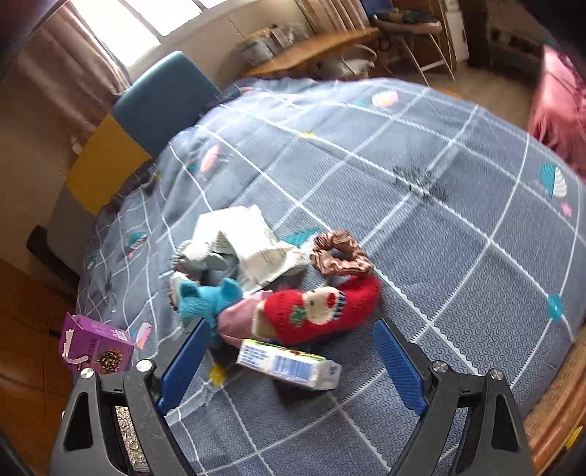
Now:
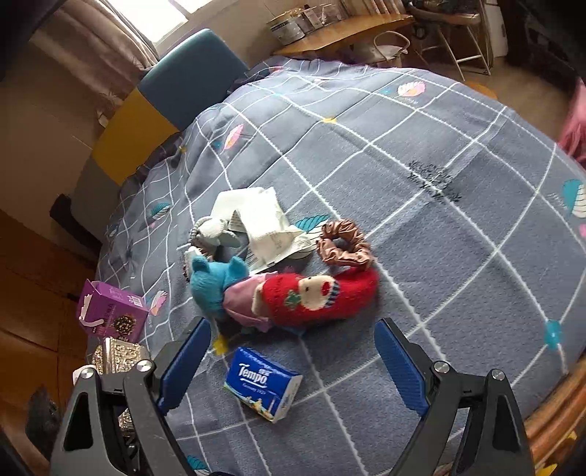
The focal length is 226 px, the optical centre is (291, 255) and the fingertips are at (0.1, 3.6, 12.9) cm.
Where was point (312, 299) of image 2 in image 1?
[318, 313]
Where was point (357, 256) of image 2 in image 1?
[358, 264]
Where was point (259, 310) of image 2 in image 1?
[260, 331]
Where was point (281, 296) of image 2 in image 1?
[285, 312]
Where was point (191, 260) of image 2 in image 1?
[178, 286]
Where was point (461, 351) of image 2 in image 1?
[473, 342]
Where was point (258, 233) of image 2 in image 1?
[248, 252]
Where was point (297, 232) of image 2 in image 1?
[288, 248]
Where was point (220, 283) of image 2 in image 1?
[212, 308]
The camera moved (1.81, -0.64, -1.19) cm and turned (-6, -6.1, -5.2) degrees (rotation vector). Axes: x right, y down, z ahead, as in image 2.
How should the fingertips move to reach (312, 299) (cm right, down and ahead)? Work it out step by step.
In image 1: (318, 313)
Lens distortion: small
Without the rotation = (318, 313) rotated by (6, 6.1, 5.2) degrees = (338, 292)
Parallax in x = 338 − 312 = 26 px
Pixels from centre = 338 − 291 = 47 px
Depth = (focal length × move right − pixels from centre × move ahead) / parallax = (226 × 1.81 − 47 × (-1.19)) / 26 = (409.06 − (-55.93)) / 26 = 464.99 / 26 = 17.9 cm
Right of the camera = (x − centre x) × depth / focal length = (312 − 291) × 17.9 / 226 = 1.7 cm
Down from the camera = (y − centre y) × depth / focal length = (299 − 255) × 17.9 / 226 = 3.5 cm
Offset = (right, down, depth) − fingertips = (1.7, 3.5, 17.9) − (0.1, 3.6, 12.9) = (1.6, -0.1, 5.0) cm
If I closed now, would that point be between the fingertips? no
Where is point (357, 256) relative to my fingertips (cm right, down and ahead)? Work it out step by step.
In image 1: (358, 264)
Lens distortion: small
Without the rotation = (358, 264) rotated by (6, 6.1, 5.2) degrees = (385, 248)
Parallax in x = 385 − 357 = 28 px
Pixels from centre = 385 − 291 = 94 px
Depth = (focal length × move right − pixels from centre × move ahead) / parallax = (226 × 1.81 − 94 × (-1.19)) / 28 = (409.06 − (-111.86)) / 28 = 520.92 / 28 = 18.6 cm
Right of the camera ≈ 5.6 cm
Down from the camera ≈ 0.0 cm
Offset = (right, down, depth) − fingertips = (5.6, 0.0, 18.6) − (0.1, 3.6, 12.9) = (5.5, -3.6, 5.7) cm
If I closed now, would that point be between the fingertips? no
